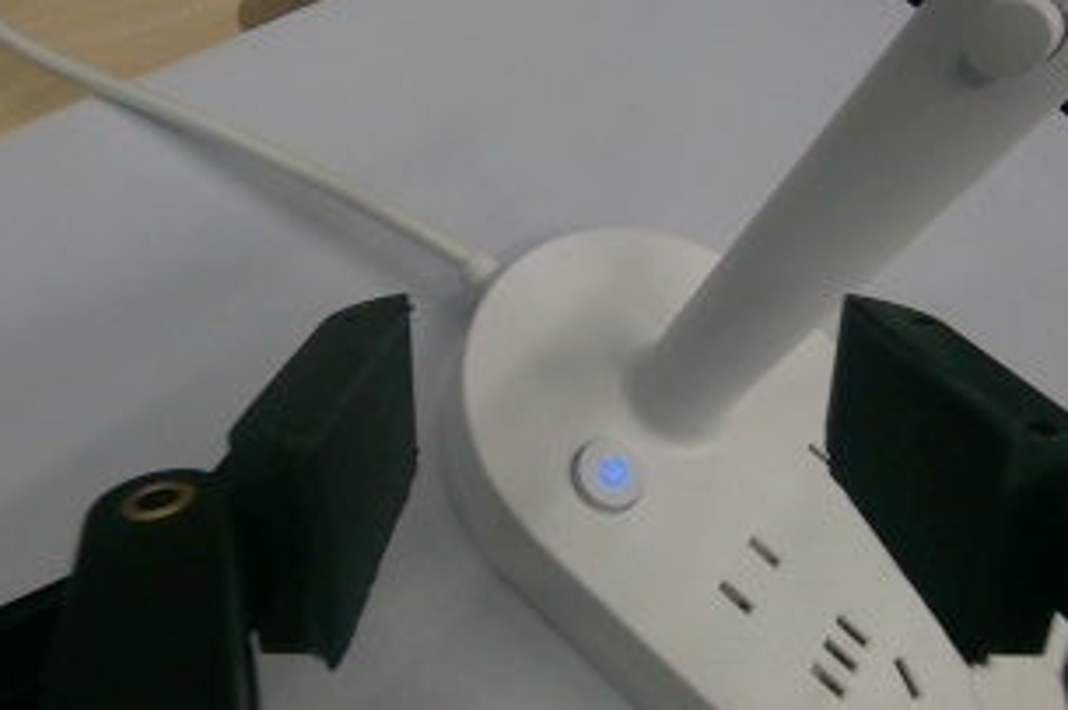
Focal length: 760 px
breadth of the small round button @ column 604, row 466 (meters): 0.015
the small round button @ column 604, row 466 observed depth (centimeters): 16.2
